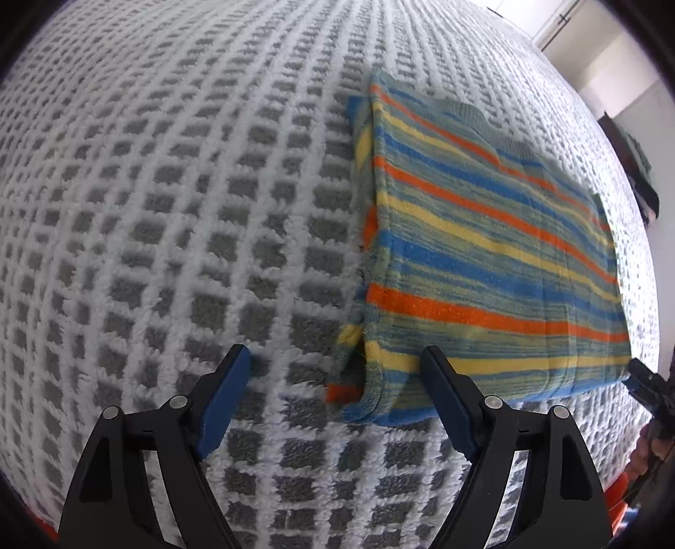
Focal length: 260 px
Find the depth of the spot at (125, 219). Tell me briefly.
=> It's 10.2 cm away.
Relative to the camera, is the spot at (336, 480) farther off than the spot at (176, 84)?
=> no
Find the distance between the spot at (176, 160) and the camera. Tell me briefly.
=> Depth: 11.9 cm.
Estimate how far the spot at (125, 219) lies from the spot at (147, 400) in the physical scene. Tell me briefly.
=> About 9.2 cm.
